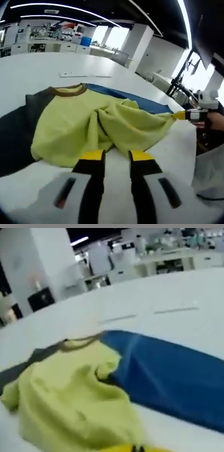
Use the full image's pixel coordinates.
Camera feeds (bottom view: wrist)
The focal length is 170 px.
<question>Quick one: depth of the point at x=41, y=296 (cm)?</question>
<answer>250.4 centimeters.</answer>
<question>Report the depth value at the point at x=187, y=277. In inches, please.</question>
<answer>29.1 inches.</answer>
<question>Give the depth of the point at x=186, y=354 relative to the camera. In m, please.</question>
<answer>0.258 meters.</answer>
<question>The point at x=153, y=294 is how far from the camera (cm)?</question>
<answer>61.6 centimeters.</answer>
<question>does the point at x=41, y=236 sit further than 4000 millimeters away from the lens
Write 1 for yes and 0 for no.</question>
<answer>0</answer>
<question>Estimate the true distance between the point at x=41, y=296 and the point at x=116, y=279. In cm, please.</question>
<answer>116.4 centimeters.</answer>
